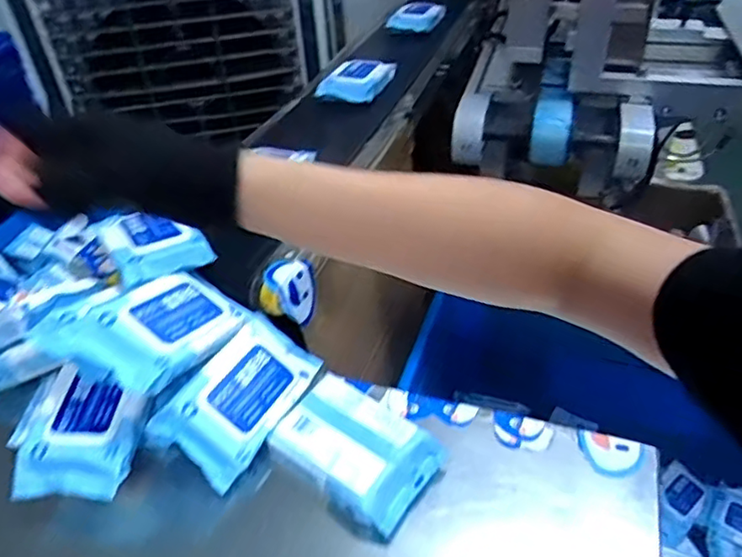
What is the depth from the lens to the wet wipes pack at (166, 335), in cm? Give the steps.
Opposite edges: (60, 342), (248, 314)
Physical size across the line of sight ≈ 19.5 cm
Size in the image = √((248 − 60)² + (342 − 314)²) = 190 px
Focal length ≈ 610 px
Depth = focal length × physical size ÷ size in the image = 610 × 19.5 ÷ 190 = 62.6 cm
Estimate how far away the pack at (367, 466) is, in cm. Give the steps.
Opposite edges: (294, 407), (419, 495)
Physical size across the line of sight ≈ 15.2 cm
Size in the image = √((419 − 294)² + (495 − 407)²) = 153 px
Depth = focal length × physical size ÷ size in the image = 610 × 15.2 ÷ 153 = 60.6 cm
